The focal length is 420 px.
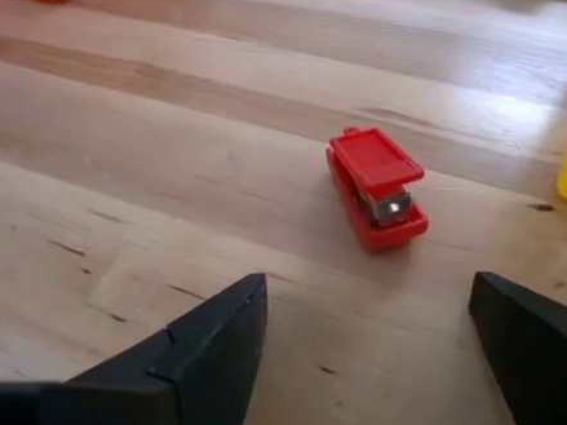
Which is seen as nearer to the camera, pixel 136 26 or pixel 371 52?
pixel 371 52

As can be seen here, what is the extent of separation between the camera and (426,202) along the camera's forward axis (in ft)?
0.41

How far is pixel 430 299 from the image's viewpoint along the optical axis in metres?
0.11

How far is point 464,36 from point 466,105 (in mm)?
44

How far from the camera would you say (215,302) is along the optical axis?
8.9 centimetres

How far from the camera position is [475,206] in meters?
0.12

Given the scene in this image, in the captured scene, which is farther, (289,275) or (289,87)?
(289,87)

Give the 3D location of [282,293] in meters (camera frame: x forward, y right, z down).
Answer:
(0.116, 0.000, 0.022)

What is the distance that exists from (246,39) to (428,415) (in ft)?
0.53

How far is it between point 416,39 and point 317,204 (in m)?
0.10

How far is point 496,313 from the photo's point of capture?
0.287 feet

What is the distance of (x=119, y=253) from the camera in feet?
0.43

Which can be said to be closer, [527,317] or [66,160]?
[527,317]

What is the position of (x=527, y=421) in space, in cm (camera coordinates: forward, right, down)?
(7.7, 4.8, 4.2)

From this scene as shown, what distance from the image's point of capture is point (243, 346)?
87 mm

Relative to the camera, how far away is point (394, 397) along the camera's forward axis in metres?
0.10

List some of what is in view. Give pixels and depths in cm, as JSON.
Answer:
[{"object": "small red stapler", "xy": [377, 193], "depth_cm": 10.3}]

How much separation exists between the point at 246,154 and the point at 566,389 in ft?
0.37
